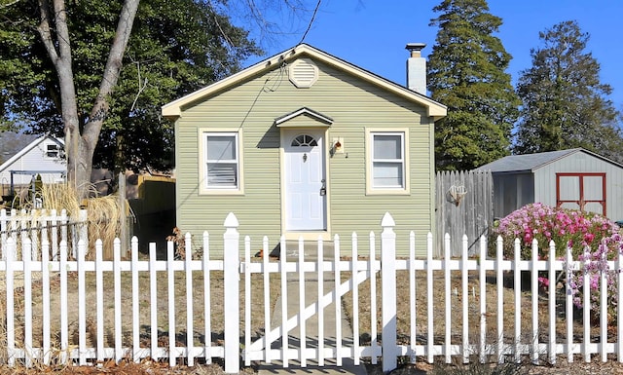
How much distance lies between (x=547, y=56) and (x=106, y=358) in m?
39.4

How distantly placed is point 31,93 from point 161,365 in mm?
15024

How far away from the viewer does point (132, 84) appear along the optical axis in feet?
52.0

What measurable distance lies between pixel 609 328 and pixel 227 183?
26.3 feet

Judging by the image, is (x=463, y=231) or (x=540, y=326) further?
(x=463, y=231)

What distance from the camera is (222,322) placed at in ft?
19.0

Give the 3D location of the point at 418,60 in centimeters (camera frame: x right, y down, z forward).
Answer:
(268, -318, 1312)

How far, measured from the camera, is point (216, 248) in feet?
37.9

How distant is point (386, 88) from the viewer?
11.4 m

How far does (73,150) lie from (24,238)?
817cm

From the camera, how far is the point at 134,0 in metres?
12.6

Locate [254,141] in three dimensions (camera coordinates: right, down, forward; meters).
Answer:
(-1.25, -1.01, 11.48)

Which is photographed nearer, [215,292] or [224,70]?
[215,292]

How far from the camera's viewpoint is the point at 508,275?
8.76 m

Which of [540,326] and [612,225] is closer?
[540,326]

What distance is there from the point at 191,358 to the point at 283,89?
7.98m

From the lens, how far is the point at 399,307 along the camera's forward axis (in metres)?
6.61

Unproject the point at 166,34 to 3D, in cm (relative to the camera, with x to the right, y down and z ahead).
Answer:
(-513, -542, 1852)

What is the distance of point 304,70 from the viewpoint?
1148 cm

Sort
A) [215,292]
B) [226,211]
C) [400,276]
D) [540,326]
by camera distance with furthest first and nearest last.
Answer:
1. [226,211]
2. [400,276]
3. [215,292]
4. [540,326]

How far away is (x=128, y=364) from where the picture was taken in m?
4.31

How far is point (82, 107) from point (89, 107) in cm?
20

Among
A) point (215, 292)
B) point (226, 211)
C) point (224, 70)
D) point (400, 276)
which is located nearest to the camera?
point (215, 292)
